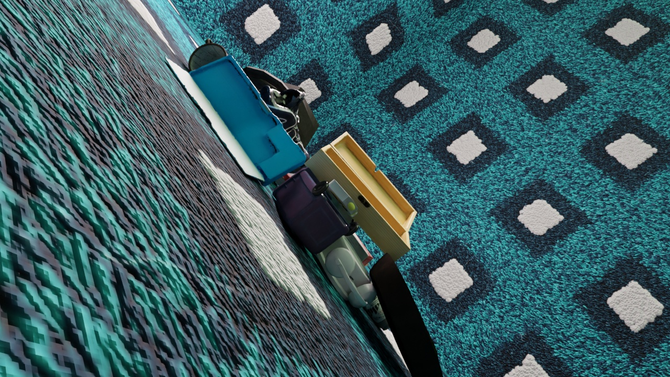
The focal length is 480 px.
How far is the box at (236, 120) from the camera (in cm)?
81.4
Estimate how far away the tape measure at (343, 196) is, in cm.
81.9
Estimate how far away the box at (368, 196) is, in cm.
98.6
